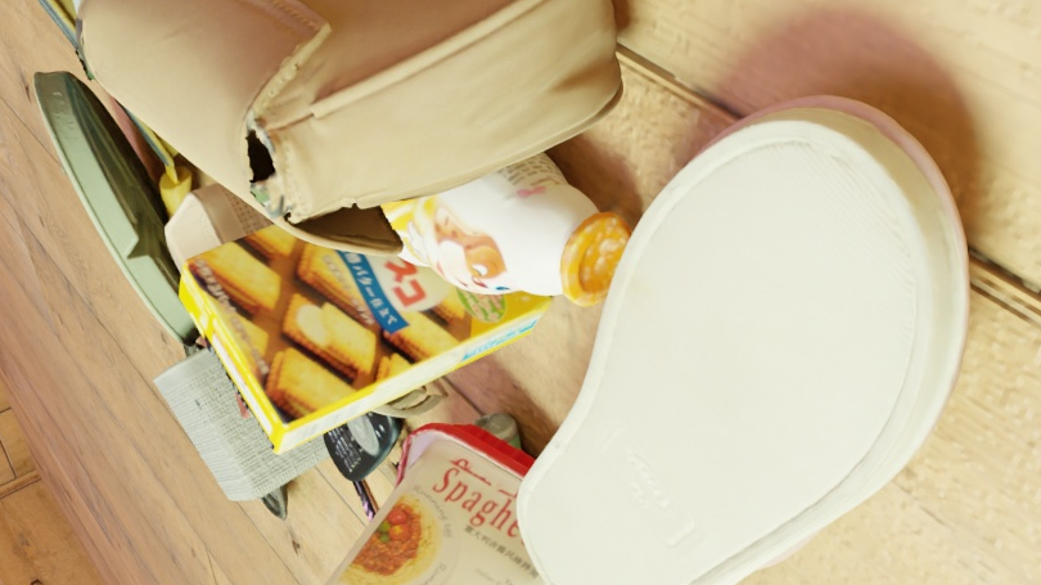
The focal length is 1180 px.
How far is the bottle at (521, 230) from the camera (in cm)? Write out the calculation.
Opposite edges: (383, 208), (629, 238)
Real span ≈ 9.7 cm
Apparent span = sqrt((629 - 383)^2 + (238 - 208)^2) = 248 px
Depth = focal length * real span / apparent span = 1180 * 9.7 / 248 = 46.2 cm
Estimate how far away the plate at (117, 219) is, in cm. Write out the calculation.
Opposite edges: (46, 72), (198, 336)
Real span ≈ 22.9 cm
Apparent span = sqrt((198 - 46)^2 + (336 - 72)^2) = 305 px
Depth = focal length * real span / apparent span = 1180 * 22.9 / 305 = 88.6 cm
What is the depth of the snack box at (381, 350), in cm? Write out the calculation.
Opposite edges: (273, 451), (550, 300)
Real span ≈ 13.7 cm
Apparent span = sqrt((550 - 273)^2 + (451 - 300)^2) = 315 px
Depth = focal length * real span / apparent span = 1180 * 13.7 / 315 = 51.3 cm
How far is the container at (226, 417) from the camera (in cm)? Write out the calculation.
Opposite edges: (190, 349), (280, 487)
Real span ≈ 12.4 cm
Apparent span = sqrt((280 - 190)^2 + (487 - 349)^2) = 165 px
Depth = focal length * real span / apparent span = 1180 * 12.4 / 165 = 88.7 cm
